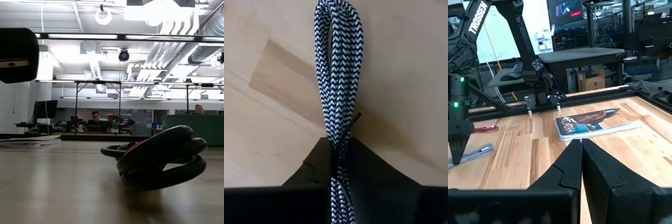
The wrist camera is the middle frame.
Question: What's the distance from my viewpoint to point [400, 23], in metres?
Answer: 0.097 metres

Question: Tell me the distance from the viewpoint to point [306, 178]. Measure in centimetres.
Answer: 6.3 centimetres

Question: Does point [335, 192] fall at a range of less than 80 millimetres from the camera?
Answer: No

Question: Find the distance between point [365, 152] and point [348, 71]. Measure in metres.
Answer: 0.037 metres

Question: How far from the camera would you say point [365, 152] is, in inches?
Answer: 3.4 inches

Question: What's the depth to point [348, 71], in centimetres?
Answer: 9.4 centimetres

